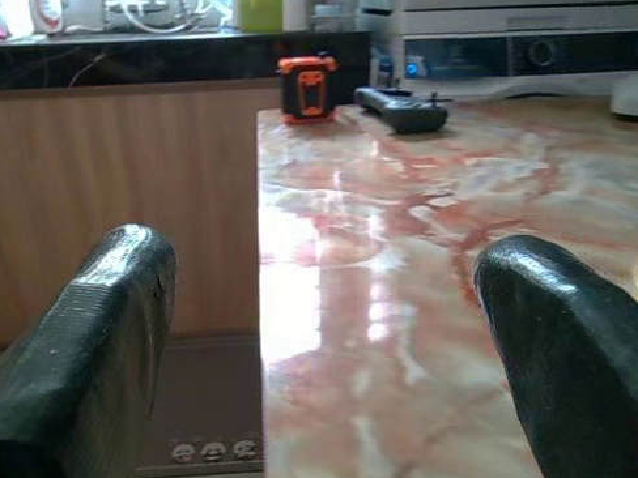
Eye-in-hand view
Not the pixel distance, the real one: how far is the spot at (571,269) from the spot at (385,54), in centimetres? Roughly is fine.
110
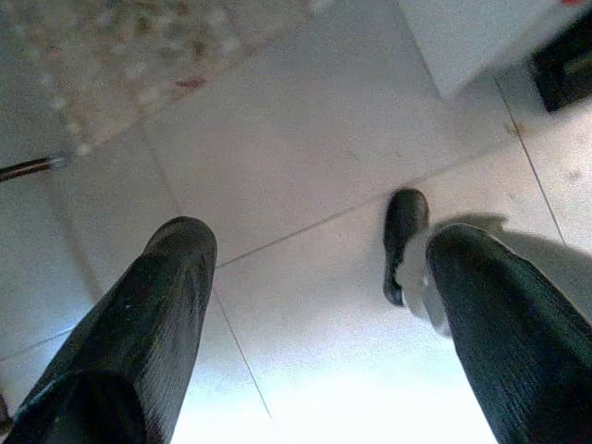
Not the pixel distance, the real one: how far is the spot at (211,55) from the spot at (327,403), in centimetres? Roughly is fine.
66
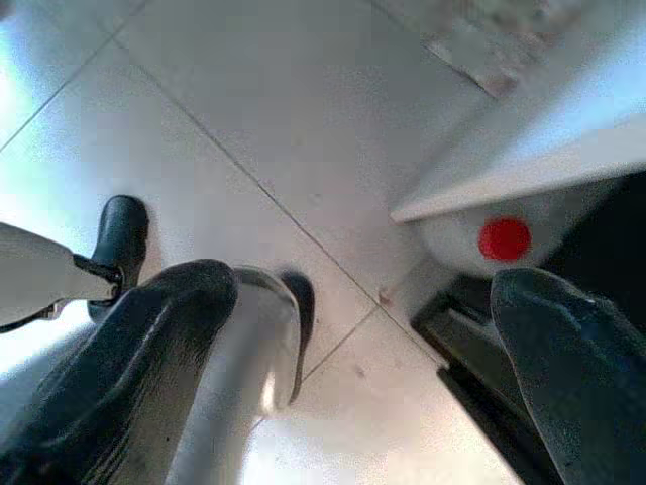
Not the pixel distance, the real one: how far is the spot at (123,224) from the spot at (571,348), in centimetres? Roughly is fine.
61
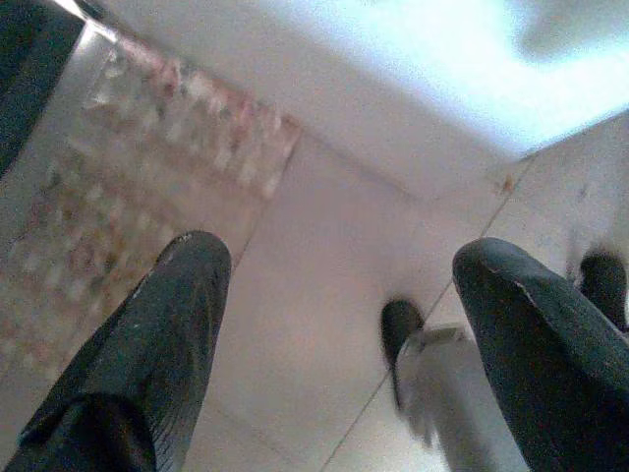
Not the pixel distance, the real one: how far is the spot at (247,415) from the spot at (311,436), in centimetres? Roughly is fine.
12
